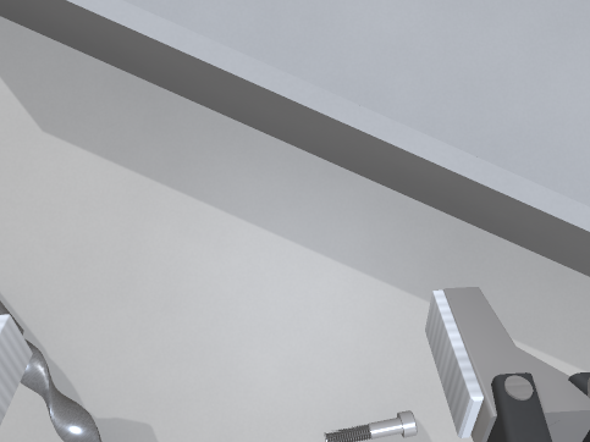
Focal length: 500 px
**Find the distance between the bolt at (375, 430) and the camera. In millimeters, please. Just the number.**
127

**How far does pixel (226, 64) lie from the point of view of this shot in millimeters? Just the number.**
103

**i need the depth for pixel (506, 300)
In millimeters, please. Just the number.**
136

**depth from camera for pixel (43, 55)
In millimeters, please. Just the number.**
138

